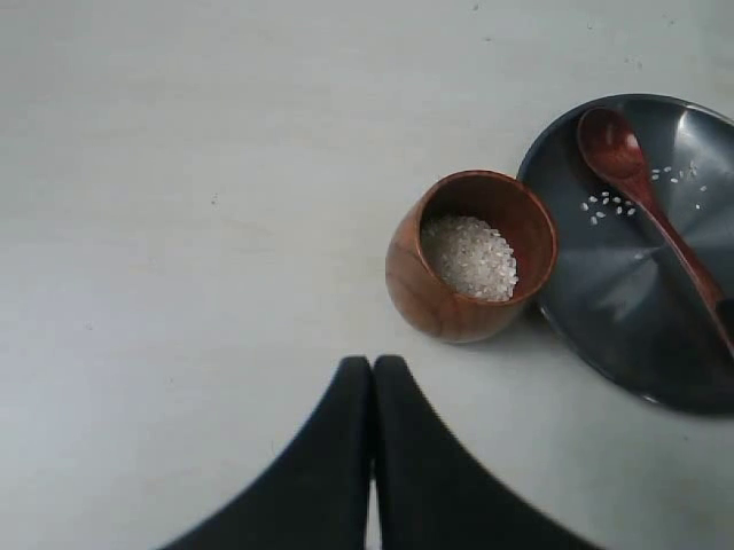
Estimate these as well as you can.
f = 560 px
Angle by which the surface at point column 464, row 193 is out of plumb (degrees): 0 degrees
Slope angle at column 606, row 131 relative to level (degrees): 16 degrees
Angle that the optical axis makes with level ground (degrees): 69 degrees
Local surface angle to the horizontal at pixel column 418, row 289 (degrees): 84 degrees
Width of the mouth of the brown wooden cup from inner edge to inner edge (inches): 2.5 inches
